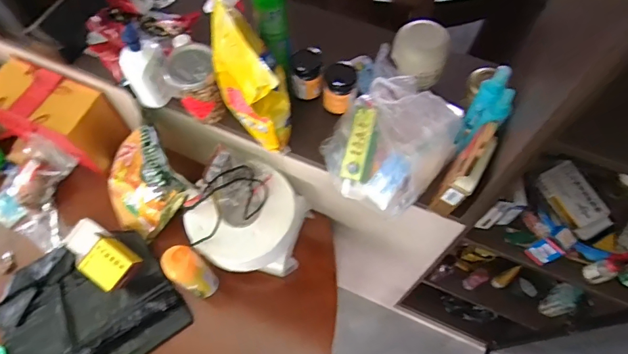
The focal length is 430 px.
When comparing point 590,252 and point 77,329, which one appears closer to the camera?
point 590,252

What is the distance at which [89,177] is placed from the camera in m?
1.078

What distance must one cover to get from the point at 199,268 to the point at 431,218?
1.662ft

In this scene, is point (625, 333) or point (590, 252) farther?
point (625, 333)

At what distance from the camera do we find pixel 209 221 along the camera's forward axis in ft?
2.937

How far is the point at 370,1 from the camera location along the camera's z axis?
3.631 ft

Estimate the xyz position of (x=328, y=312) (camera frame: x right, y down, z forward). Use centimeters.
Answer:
(3.5, 31.8, 101.0)

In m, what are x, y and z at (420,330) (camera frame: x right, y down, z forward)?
(0.400, 0.575, 1.607)

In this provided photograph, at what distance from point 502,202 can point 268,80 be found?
0.492 metres

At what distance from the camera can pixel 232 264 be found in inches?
35.18

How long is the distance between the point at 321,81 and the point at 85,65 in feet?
1.796

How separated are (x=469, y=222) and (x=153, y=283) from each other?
28.39 inches

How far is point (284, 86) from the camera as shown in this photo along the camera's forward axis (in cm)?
79.8

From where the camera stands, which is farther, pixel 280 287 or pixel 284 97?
pixel 280 287

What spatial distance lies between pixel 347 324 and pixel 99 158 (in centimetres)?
115.2

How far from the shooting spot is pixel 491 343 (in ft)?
4.769

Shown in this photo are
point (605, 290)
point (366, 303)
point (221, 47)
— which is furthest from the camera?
point (366, 303)

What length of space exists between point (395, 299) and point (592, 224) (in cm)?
73.7

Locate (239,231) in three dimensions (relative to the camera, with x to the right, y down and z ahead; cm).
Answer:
(-15.4, 11.2, 88.8)

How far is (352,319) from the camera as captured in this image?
172.4cm

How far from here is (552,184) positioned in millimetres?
843

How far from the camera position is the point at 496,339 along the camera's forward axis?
1.430 meters

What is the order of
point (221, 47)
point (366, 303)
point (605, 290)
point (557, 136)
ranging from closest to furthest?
point (557, 136) < point (221, 47) < point (605, 290) < point (366, 303)
